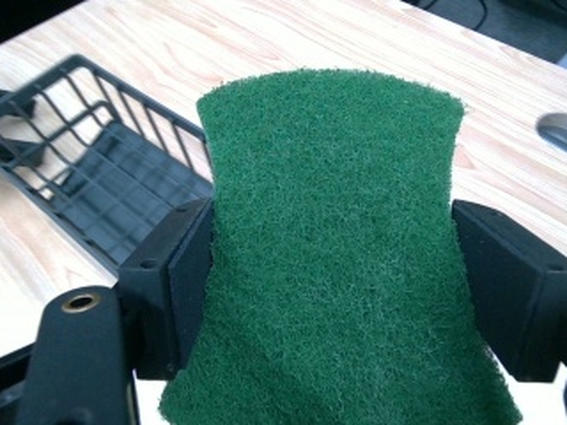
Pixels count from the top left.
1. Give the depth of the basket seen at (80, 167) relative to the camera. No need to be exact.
The basket seen at (80, 167) sits about 0.31 meters away.
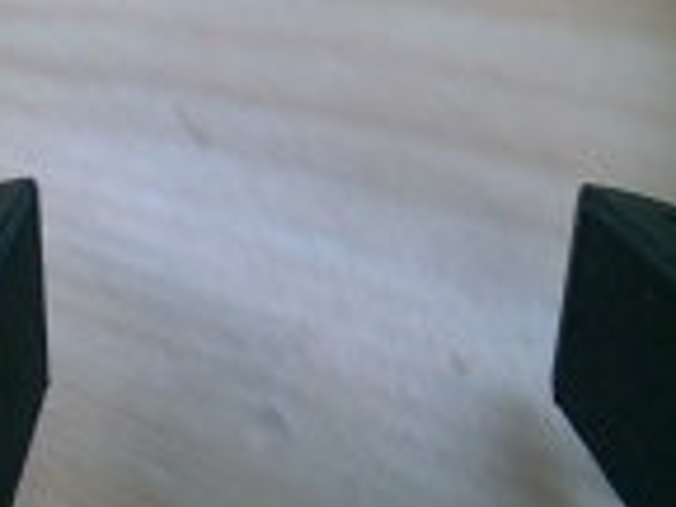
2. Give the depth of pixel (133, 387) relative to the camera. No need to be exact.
Pixel (133, 387) sits about 0.12 meters away.
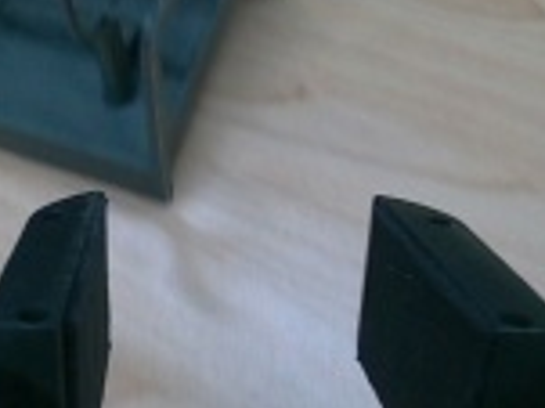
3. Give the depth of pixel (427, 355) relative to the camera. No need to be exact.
Pixel (427, 355) sits about 0.09 meters away.
